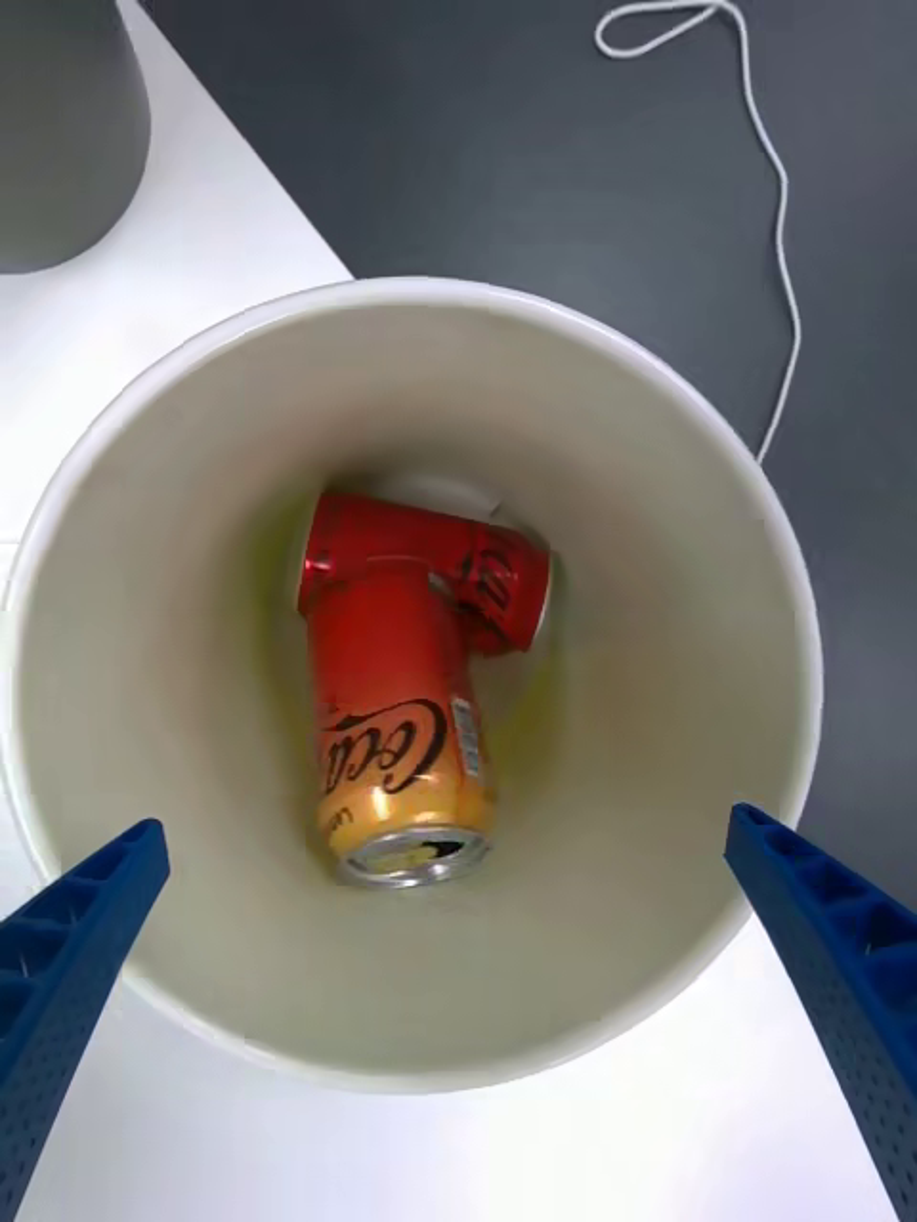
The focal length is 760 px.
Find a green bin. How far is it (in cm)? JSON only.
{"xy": [652, 575], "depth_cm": 27.6}
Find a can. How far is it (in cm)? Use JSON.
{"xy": [402, 736], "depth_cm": 29.4}
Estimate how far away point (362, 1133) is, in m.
0.428
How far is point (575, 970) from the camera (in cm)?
22.1
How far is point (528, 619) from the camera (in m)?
0.360
